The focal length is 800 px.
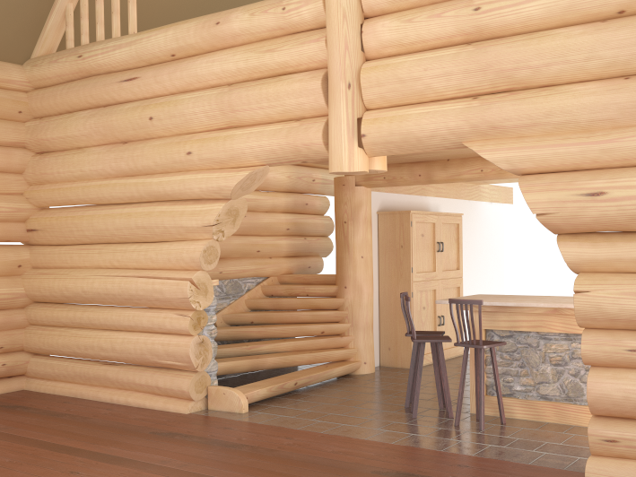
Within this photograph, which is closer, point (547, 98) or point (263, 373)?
point (547, 98)

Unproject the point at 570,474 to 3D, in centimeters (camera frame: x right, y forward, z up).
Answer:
(204, 638, -191)

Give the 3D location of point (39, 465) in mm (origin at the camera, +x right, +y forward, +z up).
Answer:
(-2429, 6868, -1986)

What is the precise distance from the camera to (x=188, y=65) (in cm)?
905

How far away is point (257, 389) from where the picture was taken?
9.36m

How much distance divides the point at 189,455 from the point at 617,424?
3.67 meters

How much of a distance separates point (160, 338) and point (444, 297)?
5.42 metres

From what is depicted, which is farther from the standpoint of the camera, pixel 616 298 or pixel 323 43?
pixel 323 43

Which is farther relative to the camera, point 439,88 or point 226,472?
point 439,88

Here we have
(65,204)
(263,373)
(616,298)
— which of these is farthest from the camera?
(263,373)

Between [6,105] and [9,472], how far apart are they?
18.2 feet

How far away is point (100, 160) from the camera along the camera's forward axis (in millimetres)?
9846

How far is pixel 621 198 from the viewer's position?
6199 mm

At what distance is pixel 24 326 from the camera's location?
10.8 m

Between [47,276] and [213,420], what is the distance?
133 inches

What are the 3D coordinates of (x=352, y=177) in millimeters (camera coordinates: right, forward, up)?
(509, 11636, 880)

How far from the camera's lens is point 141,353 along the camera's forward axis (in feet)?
30.8

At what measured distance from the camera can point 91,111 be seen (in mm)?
10032

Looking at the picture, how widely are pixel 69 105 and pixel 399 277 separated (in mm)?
5353

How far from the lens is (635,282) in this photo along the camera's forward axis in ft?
20.4

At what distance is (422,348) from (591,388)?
2506mm

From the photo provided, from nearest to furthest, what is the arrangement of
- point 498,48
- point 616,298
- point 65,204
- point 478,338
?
1. point 616,298
2. point 498,48
3. point 478,338
4. point 65,204

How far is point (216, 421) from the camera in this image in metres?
8.53
